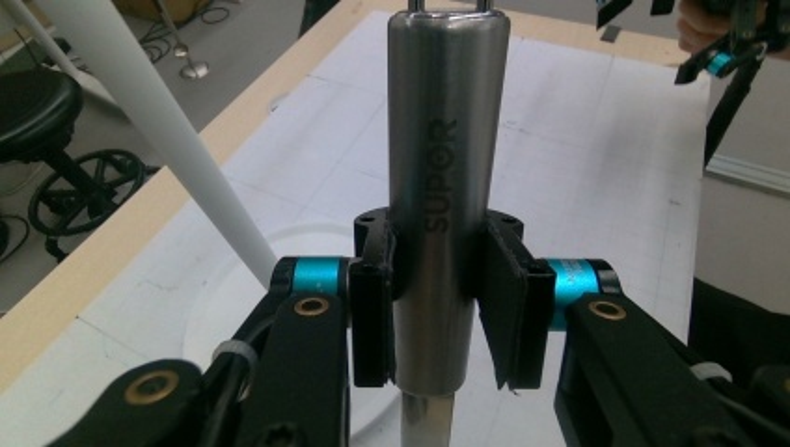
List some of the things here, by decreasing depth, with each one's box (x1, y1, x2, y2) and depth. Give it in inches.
- black stool: [0, 69, 147, 261]; 35.2 in
- white round plate: [183, 224, 399, 436]; 14.6 in
- white pole: [37, 0, 276, 289]; 5.3 in

